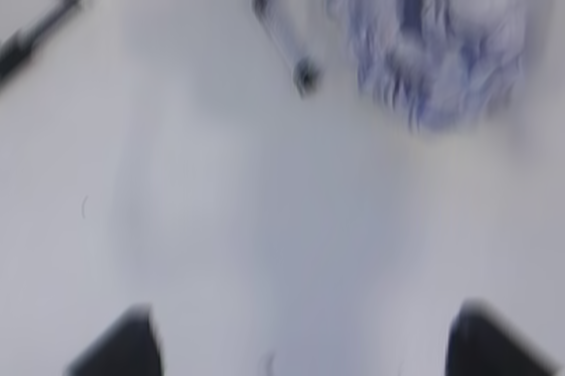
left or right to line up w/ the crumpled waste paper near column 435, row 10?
Right.
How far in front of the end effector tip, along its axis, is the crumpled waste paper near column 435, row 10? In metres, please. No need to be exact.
Approx. 0.16 m.
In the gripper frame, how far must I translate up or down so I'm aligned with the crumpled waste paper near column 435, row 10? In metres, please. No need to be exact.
Up by 0.03 m.
